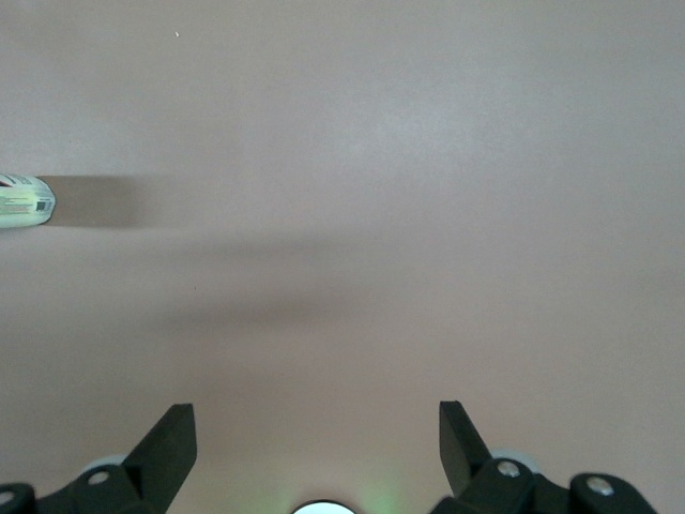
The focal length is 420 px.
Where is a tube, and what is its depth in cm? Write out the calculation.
Position in the image: (24, 200)
Endpoints: (28, 176), (28, 226)
Size in the image = 226 - 176 = 50 px
Real size ≈ 7.1 cm
Depth = focal length × real size / size in the image = 420 × 7.1 / 50 = 59.6 cm
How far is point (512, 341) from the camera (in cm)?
65.3
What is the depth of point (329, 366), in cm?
66.3
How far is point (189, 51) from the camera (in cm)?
57.7
